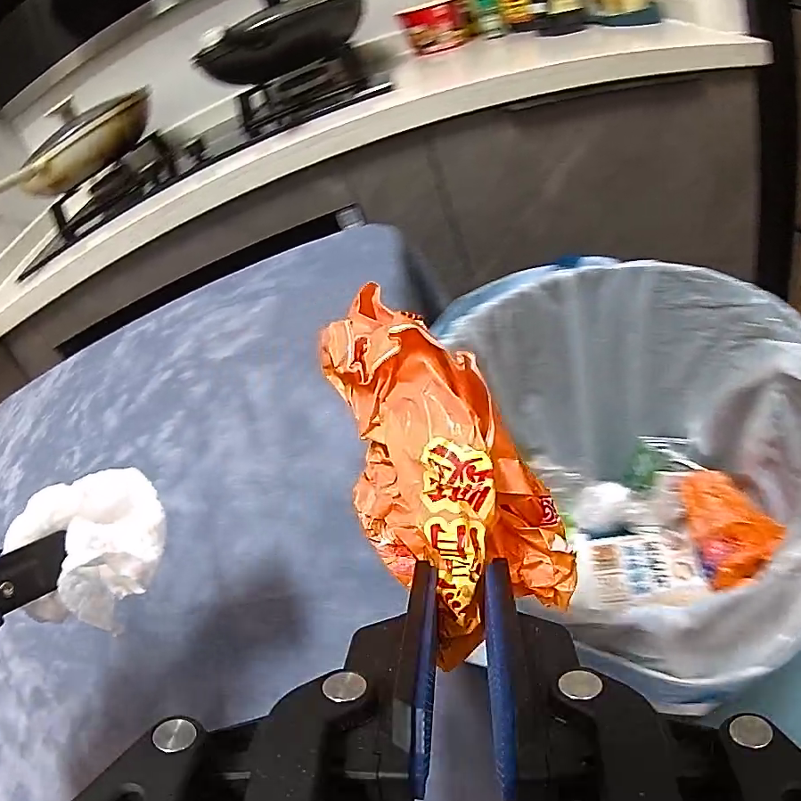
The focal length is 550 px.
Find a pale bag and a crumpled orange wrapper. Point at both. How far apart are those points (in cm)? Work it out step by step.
Pale bag: pixel (770, 398), depth ≈ 31.1 cm
Crumpled orange wrapper: pixel (422, 425), depth ≈ 13.3 cm
Gap across the image ≈ 20.6 cm
Depth gap = 31.1 - 13.3 = 17.8 cm
Total distance = √(gap across the image² + depth gap²) = √(20.6² + 17.8²) = 27.2 cm
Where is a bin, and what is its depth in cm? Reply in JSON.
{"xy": [647, 379], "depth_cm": 39.0}
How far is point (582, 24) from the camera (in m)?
0.74
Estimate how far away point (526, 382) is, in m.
0.39
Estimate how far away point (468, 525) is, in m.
0.12
